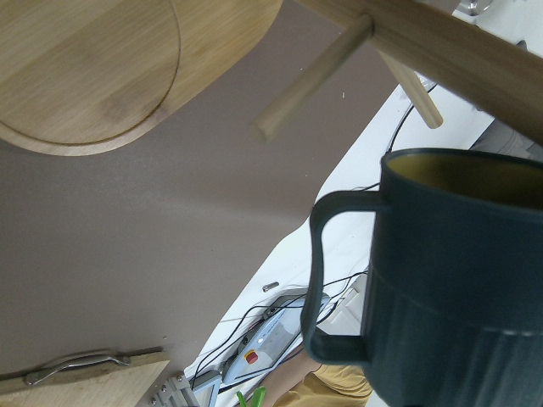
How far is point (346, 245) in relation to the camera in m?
0.976

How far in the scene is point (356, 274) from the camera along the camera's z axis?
3.936ft

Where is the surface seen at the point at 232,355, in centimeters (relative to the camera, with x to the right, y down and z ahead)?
(-9.8, 37.5, 98.7)

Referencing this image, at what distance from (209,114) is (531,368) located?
0.264 meters

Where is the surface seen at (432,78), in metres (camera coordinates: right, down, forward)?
(0.065, -0.052, 0.161)

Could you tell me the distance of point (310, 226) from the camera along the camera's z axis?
0.155m

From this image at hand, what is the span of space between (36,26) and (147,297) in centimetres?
29.9

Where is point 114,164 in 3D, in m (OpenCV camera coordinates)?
(-0.117, -0.031, 0.295)

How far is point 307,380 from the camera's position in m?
1.398

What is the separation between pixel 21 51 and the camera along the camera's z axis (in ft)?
0.676

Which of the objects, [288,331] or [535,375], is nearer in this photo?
[535,375]

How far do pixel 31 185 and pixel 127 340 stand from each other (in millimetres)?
264

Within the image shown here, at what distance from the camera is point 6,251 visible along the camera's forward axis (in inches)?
11.41

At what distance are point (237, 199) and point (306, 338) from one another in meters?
0.255

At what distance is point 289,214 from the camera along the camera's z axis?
498mm

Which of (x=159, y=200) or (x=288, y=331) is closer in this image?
(x=159, y=200)

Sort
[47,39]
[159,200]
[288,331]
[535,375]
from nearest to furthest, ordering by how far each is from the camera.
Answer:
[535,375], [47,39], [159,200], [288,331]

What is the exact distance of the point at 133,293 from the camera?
1.357 ft

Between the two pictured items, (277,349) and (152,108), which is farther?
(277,349)

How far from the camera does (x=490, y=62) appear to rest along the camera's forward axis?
14.0 cm

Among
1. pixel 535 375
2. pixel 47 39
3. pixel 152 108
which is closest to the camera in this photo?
pixel 535 375

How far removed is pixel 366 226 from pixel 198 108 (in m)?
0.737

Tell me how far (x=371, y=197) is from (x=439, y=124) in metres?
0.117
